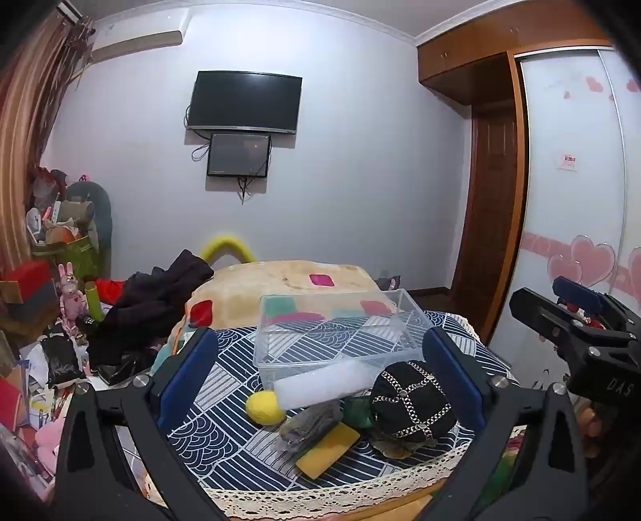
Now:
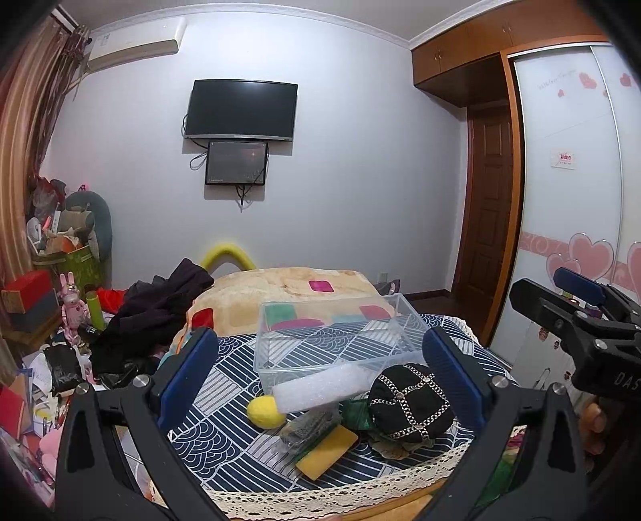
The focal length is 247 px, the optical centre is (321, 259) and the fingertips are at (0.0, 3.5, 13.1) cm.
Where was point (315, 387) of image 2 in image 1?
[316, 383]
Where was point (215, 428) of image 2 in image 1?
[212, 424]
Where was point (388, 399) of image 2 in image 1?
[390, 397]
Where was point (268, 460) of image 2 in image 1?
[267, 458]
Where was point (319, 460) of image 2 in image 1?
[319, 459]
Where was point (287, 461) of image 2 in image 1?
[286, 459]
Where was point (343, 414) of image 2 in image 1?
[345, 411]
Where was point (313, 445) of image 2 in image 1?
[313, 443]
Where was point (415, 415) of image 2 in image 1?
[418, 414]
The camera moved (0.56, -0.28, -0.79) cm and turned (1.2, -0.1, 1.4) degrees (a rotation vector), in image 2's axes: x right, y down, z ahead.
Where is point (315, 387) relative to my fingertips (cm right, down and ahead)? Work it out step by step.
In image 1: (316, 383)
Lens distortion: too large to triangulate
Estimated depth ≈ 19.5 cm
Right of the camera ≈ -0.5 cm
Down from the camera ≈ 11.2 cm
Offset = (right, down, depth) - fingertips = (-0.5, 11.2, 19.5) - (0.0, 3.5, 13.1) = (-0.5, 7.7, 6.4) cm
Is that point where the fingertips would close? no
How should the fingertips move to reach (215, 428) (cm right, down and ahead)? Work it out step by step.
In image 1: (212, 424)
Lens distortion: too large to triangulate
Estimated depth ≈ 23.7 cm
Right of the camera ≈ -13.4 cm
Down from the camera ≈ 21.5 cm
Offset = (right, down, depth) - fingertips = (-13.4, 21.5, 23.7) - (0.0, 3.5, 13.1) = (-13.4, 18.0, 10.6) cm
Is that point where the fingertips would close? no
